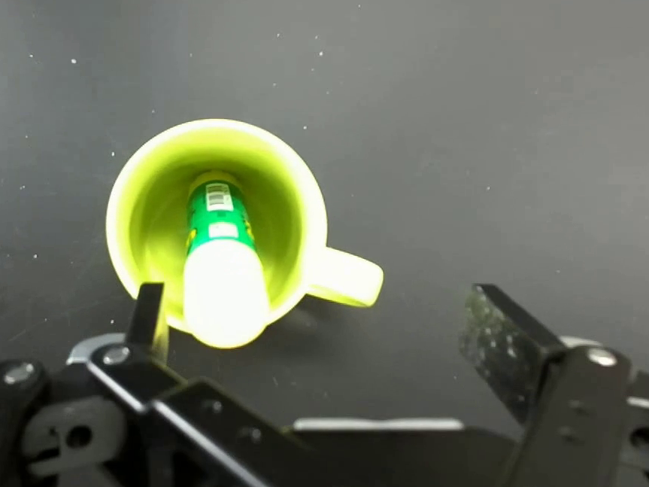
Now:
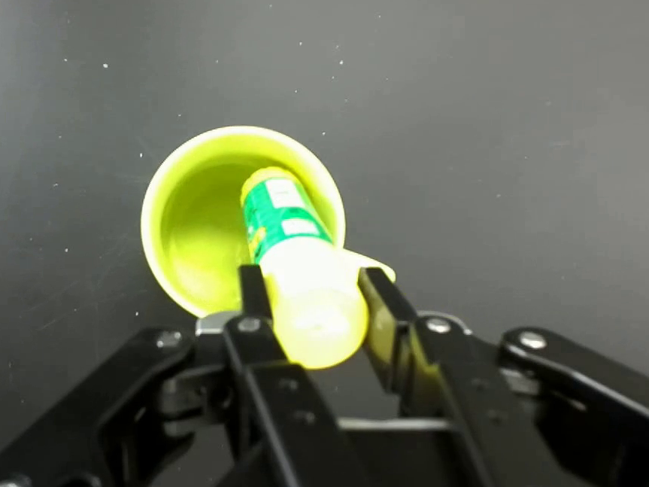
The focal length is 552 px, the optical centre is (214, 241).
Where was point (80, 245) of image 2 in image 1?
[50, 250]
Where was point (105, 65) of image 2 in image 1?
[73, 61]
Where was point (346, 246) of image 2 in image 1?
[329, 244]
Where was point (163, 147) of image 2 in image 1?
[136, 144]
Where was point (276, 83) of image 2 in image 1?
[253, 76]
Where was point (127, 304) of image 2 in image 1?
[102, 312]
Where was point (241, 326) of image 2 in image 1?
on the gripper
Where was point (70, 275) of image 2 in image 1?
[39, 282]
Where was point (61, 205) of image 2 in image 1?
[28, 209]
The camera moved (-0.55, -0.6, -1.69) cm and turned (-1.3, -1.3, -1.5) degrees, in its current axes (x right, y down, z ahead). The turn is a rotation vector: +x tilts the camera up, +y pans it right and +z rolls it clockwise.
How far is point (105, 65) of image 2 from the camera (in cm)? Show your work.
In image 1: (73, 61)
Lens distortion: small
With the camera's turn undone = (73, 61) rotated by (1.3, 1.3, 1.5) degrees = (90, 45)
Shift in y = 45 - 65 = -20 px
Pixels from centre = 45 - 241 = -196 px
Depth = (focal length * move down - pixels from centre * move ahead) / shift = (552 * (-0.6) - (-196) * (-1.69)) / (-20) = (-331.2 - 331.24) / (-20) = -662.44 / (-20) = 33.1 cm
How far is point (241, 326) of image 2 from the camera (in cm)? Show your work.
In image 1: it moves with the camera, so can't triangulate
Estimated depth: about 12.7 cm
